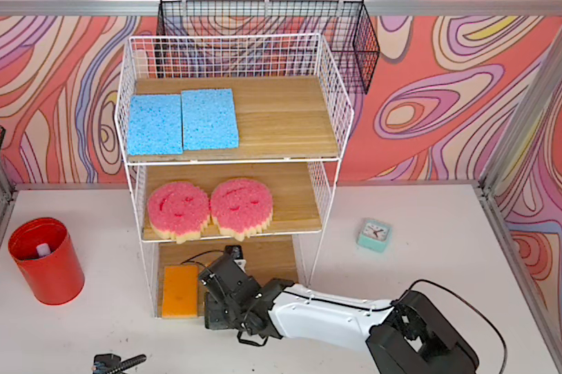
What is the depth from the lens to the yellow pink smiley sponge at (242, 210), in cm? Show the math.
Edges: (210, 210), (275, 210)
Actual span ≈ 10.3 cm
Span in the image = 275 - 210 = 65 px
Focal length ≈ 510 px
Distance = focal length · actual span / span in the image = 510 · 10.3 / 65 = 80.8 cm
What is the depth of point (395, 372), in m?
0.545
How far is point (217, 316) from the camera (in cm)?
88.9
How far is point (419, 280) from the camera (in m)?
0.573
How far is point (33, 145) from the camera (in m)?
1.183
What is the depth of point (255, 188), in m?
0.833
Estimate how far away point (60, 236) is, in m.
0.946
